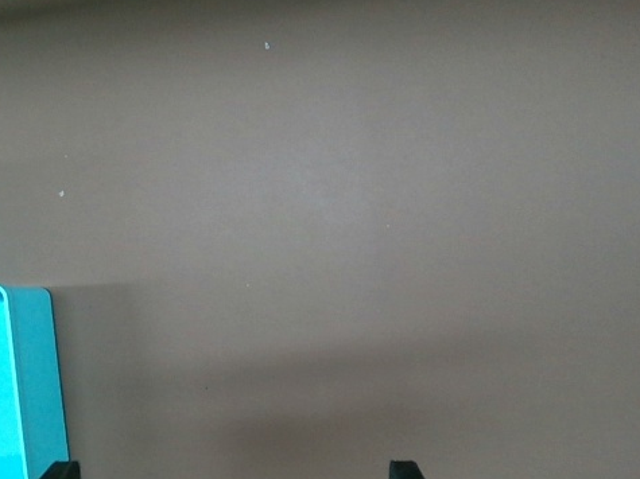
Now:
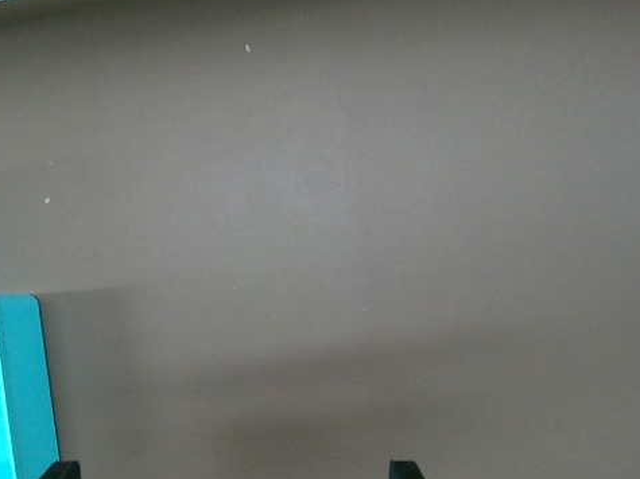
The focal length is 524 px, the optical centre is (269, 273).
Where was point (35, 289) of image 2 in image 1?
[48, 283]
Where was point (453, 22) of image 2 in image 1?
[473, 24]
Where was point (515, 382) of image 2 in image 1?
[527, 386]
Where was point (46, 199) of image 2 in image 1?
[61, 193]
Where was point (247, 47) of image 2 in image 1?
[266, 45]
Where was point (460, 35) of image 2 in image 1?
[480, 37]
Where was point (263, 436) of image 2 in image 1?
[273, 435]
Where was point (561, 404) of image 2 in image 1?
[572, 409]
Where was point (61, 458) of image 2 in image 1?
[69, 453]
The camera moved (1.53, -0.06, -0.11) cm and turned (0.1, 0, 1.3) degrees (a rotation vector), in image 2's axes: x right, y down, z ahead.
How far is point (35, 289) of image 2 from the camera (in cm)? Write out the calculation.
In image 1: (48, 283)
Lens distortion: small
Corrected for the turn = (48, 283) rotated by (-0.1, 0, -1.3) degrees = (48, 289)
Disparity in x = 48 − 35 = 13 px
Pixels from centre = 48 − 269 = -221 px
Depth = (focal length × move right − pixels from centre × move ahead) / disparity = (524 × 1.53 − (-221) × (-0.11)) / 13 = (801.72 − 24.31) / 13 = 777.41 / 13 = 59.8 cm
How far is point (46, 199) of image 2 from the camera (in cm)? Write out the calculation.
In image 1: (61, 193)
Lens distortion: small
Corrected for the turn = (61, 193) rotated by (-0.1, 0, -1.3) degrees = (59, 199)
Disparity in x = 59 − 46 = 13 px
Pixels from centre = 59 − 269 = -210 px
Depth = (focal length × move right − pixels from centre × move ahead) / disparity = (524 × 1.53 − (-210) × (-0.11)) / 13 = (801.72 − 23.1) / 13 = 778.62 / 13 = 59.9 cm
